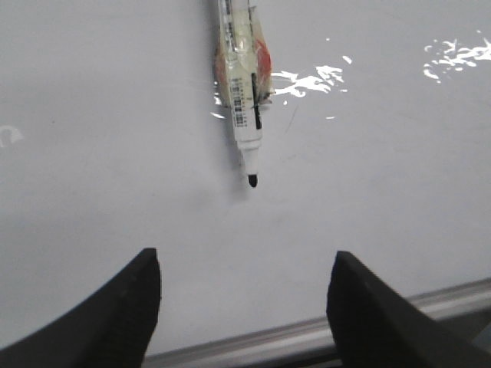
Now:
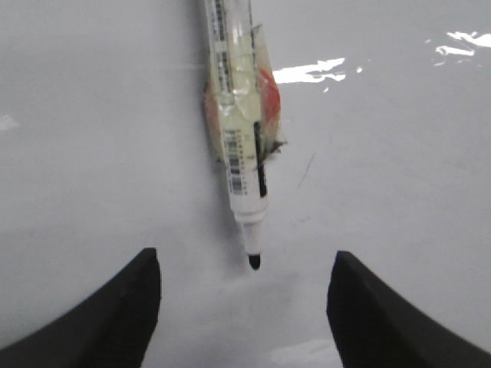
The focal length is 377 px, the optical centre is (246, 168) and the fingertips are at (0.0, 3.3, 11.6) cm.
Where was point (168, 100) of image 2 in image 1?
[189, 63]
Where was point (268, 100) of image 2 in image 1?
[262, 61]
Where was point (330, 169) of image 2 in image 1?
[309, 118]
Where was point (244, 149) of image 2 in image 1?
[245, 92]
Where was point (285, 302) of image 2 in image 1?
[277, 222]
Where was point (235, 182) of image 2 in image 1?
[238, 117]
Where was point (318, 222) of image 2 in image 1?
[302, 159]
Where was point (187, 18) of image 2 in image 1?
[203, 3]
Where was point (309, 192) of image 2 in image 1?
[294, 135]
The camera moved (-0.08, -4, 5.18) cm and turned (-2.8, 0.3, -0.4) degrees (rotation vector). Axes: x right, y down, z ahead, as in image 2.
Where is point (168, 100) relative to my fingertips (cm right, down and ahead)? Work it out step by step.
Same point in image 1: (189, 63)
Lens distortion: small
With the camera's turn undone = (189, 63) rotated by (2.8, -0.3, 0.4) degrees = (187, 42)
Disparity in y = 42 - 100 = -58 px
Pixels from centre = 42 - 168 = -126 px
Depth = (focal length * move down - pixels from centre * move ahead) / disparity = (377 * (-4) - (-126) * 5.18) / (-58) = (-1508 - (-652.68)) / (-58) = -855.32 / (-58) = 14.7 cm
Right of the camera = (x - centre x) * depth / focal length = (168 - 246) * 14.7 / 377 = -3.0 cm
Down from the camera = (y - centre y) * depth / focal length = (100 - 168) * 14.7 / 377 = -2.7 cm
Offset = (right, down, depth) - fingertips = (-3.0, -2.7, 14.7) - (0.0, 3.3, 11.6) = (-3.0, -6.0, 3.1) cm
Would the fingertips close on that exact spot? no
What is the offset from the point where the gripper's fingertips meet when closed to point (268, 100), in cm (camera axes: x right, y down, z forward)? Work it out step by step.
Same point in image 1: (262, 61)
Lens distortion: small
With the camera's turn undone = (262, 61) rotated by (2.8, -0.3, 0.4) degrees = (261, 41)
Disparity in y = 41 - 100 = -59 px
Pixels from centre = 41 - 168 = -127 px
Depth = (focal length * move down - pixels from centre * move ahead) / disparity = (377 * (-4) - (-127) * 5.18) / (-59) = (-1508 - (-657.86)) / (-59) = -850.14 / (-59) = 14.4 cm
Right of the camera = (x - centre x) * depth / focal length = (268 - 246) * 14.4 / 377 = 0.8 cm
Down from the camera = (y - centre y) * depth / focal length = (100 - 168) * 14.4 / 377 = -2.6 cm
Offset = (right, down, depth) - fingertips = (0.8, -2.6, 14.4) - (0.0, 3.3, 11.6) = (0.8, -5.9, 2.8) cm
Would the fingertips close on that exact spot? no
